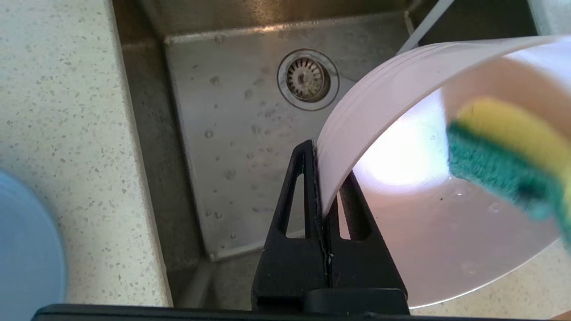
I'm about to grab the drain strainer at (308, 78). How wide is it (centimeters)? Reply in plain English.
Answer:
Around 11.5 cm across.
